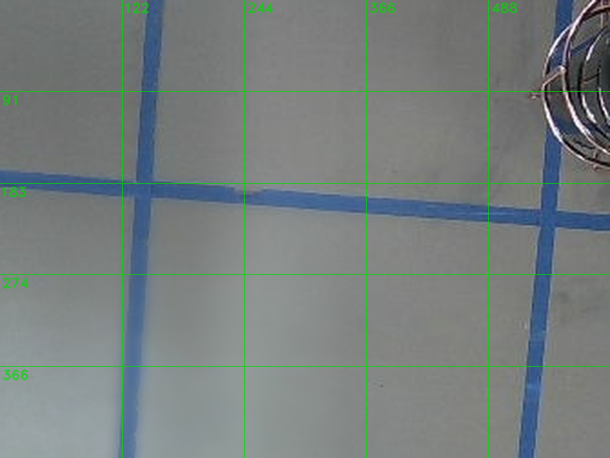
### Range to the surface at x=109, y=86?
The depth is 20.6 inches.

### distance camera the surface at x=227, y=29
The depth is 20.2 inches.

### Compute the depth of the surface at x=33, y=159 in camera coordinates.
Looks like 20.8 inches.

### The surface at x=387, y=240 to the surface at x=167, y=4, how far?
Best guess: 7.5 inches.

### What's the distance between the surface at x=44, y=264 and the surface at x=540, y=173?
Estimated: 11.9 inches.

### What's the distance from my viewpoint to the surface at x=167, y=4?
Somewhere near 20.3 inches.

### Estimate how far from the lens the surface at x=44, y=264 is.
The depth is 20.9 inches.

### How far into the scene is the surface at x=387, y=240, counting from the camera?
Approximately 19.9 inches.

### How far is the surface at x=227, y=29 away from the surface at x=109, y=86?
Just about 3.1 inches.

